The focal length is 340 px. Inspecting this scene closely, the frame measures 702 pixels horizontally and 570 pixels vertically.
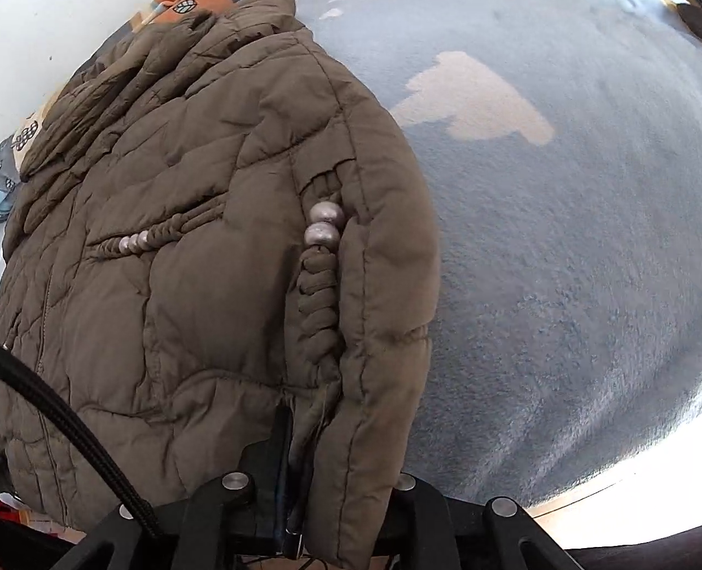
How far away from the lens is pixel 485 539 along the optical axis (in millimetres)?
59

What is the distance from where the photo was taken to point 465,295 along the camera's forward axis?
0.413ft

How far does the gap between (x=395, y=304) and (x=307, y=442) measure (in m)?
0.050

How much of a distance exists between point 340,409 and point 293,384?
0.025m

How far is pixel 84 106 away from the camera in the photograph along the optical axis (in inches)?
8.93

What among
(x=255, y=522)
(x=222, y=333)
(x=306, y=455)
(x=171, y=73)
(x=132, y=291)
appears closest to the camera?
(x=255, y=522)

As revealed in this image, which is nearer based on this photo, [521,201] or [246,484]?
[246,484]

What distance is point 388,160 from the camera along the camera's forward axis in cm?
11.0

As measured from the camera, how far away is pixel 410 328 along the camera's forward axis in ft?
0.293

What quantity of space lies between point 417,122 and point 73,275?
24.6cm

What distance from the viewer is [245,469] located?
7.8cm

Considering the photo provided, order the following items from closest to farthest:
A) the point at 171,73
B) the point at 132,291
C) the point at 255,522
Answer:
the point at 255,522 < the point at 132,291 < the point at 171,73

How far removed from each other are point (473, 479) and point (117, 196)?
0.268 m

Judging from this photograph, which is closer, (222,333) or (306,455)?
(306,455)

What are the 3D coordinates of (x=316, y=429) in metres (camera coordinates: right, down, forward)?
(-0.010, 0.044, 0.095)

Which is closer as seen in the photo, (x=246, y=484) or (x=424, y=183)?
(x=246, y=484)

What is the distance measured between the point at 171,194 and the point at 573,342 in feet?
0.676

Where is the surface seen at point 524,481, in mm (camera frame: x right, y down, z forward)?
(72, 74, 104)

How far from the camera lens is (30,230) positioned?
0.275 m

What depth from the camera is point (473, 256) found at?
0.425ft

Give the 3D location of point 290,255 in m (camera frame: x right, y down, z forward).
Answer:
(-0.022, -0.011, 0.122)

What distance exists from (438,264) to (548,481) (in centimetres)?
9.9

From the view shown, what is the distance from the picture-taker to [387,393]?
0.084 metres
